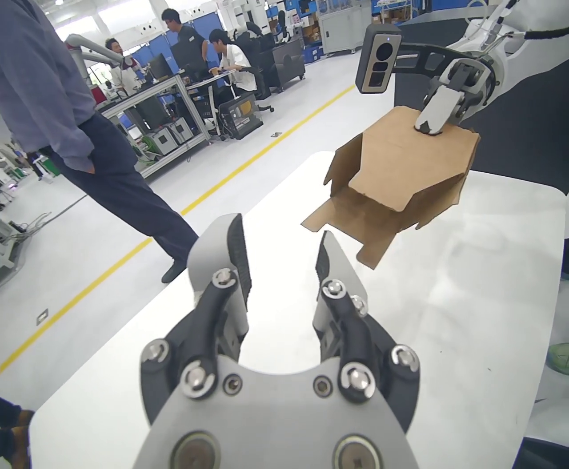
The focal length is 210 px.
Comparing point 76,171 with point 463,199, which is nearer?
point 463,199

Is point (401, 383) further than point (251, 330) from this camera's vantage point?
No

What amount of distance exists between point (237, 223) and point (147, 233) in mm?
1196

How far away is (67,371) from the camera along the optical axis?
1.218 m

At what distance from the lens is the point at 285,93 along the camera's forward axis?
376.6 cm

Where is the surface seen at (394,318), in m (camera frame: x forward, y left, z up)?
(0.311, -0.175, -0.121)

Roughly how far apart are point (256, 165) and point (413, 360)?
7.540 feet

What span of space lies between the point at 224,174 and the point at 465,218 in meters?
2.218

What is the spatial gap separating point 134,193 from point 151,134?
2197 millimetres

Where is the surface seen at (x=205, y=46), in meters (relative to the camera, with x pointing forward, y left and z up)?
(2.370, 0.840, 2.239)

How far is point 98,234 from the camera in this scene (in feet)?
7.404

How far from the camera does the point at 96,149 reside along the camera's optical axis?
2.630 ft

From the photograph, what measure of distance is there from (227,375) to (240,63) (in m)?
3.494

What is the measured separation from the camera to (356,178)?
154 millimetres

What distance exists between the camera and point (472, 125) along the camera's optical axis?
2.631ft

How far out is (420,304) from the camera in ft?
1.019

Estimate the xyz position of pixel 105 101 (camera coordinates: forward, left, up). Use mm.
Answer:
(2272, 1955, 1538)

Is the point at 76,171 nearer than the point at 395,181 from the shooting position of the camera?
No

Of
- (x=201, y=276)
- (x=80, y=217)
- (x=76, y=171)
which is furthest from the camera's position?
(x=80, y=217)

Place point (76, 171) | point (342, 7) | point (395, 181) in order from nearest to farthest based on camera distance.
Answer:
point (395, 181) → point (76, 171) → point (342, 7)

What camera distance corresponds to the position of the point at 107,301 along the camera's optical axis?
152.7cm

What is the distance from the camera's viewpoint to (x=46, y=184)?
177.82 inches

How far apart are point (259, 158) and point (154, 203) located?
4.844ft
